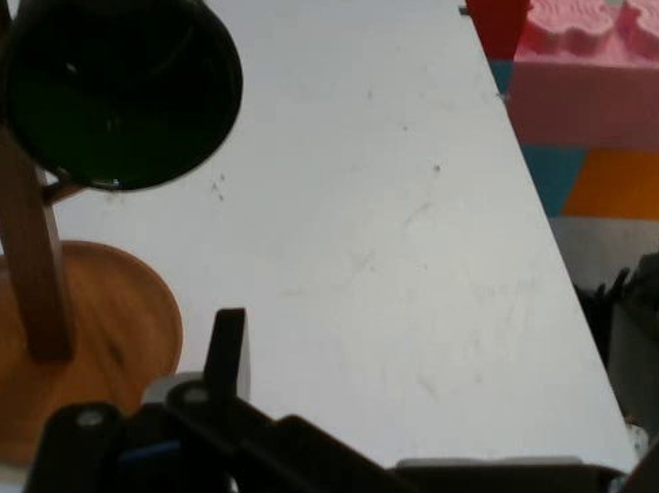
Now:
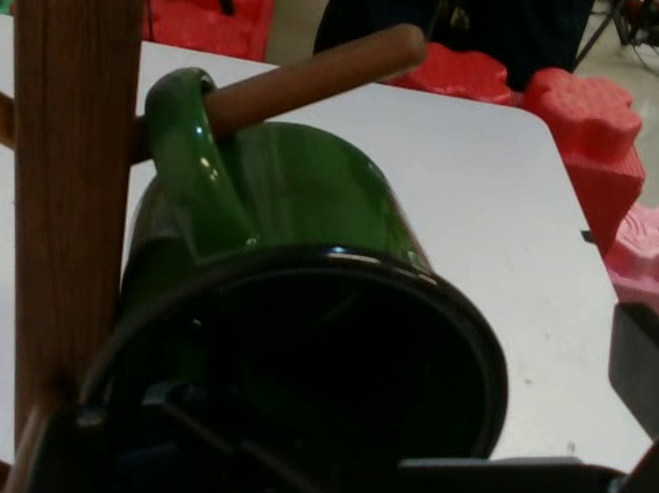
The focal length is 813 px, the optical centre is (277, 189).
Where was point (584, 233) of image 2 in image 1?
[461, 9]
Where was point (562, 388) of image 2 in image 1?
[434, 129]
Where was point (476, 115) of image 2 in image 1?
out of view
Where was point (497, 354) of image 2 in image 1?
[224, 31]
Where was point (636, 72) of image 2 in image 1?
out of view
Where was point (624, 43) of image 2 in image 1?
out of view
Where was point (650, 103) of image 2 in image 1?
out of view
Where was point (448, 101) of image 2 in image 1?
out of view
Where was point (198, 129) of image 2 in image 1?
out of view
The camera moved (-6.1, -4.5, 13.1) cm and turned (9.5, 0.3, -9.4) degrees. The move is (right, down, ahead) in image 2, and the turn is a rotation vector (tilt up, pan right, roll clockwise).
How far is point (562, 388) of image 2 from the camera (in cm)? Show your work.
Same point in image 1: (434, 129)
Lens distortion: small
Without the rotation = (434, 129) rotated by (-9.5, -0.3, 9.4) degrees = (427, 290)
Shift in x = 427 - 562 = -135 px
Pixels from centre = 427 - 277 = 150 px
Depth = (focal length * move right - pixels from centre * move ahead) / shift = (813 * (-6.1) - 150 * 13.1) / (-135) = (-4959.3 - 1965) / (-135) = -6924.3 / (-135) = 51.3 cm
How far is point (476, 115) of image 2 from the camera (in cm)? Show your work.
Same point in image 1: out of view, so can't triangulate
Estimated depth ~ 79.5 cm
